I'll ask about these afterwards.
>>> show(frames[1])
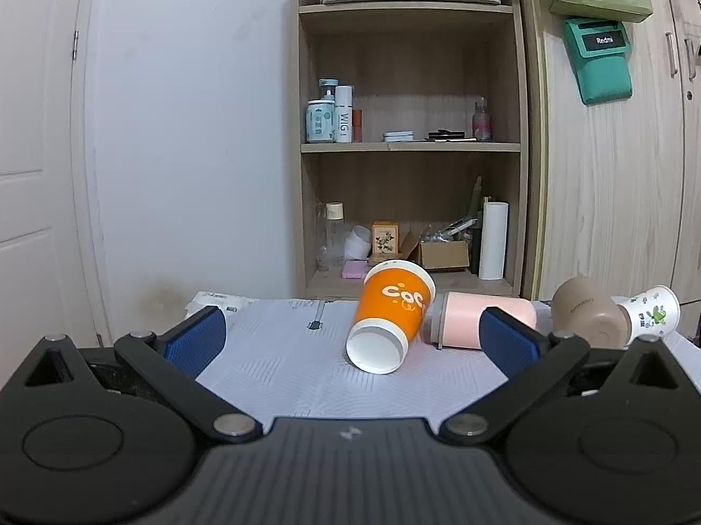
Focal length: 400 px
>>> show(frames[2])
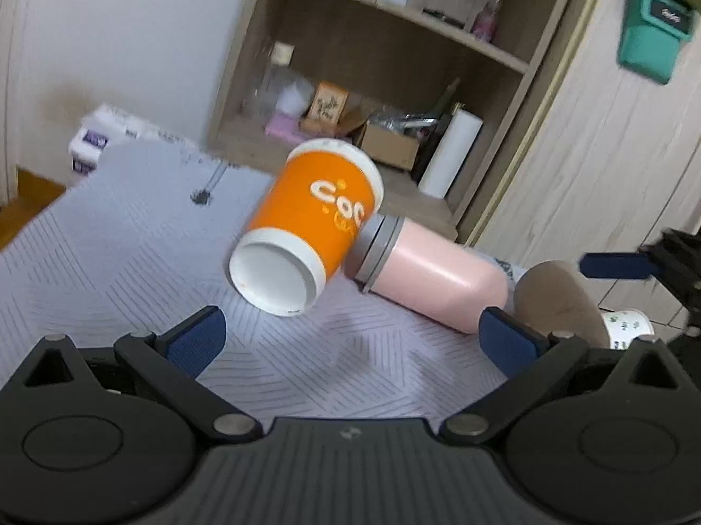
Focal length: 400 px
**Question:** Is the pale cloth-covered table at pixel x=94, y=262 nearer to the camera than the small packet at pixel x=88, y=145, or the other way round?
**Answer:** The pale cloth-covered table.

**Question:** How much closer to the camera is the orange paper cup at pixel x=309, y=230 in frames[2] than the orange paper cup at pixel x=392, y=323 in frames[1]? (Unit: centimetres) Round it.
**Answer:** 14 centimeters.

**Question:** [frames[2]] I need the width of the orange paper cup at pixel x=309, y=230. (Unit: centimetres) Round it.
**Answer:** 7 centimeters.

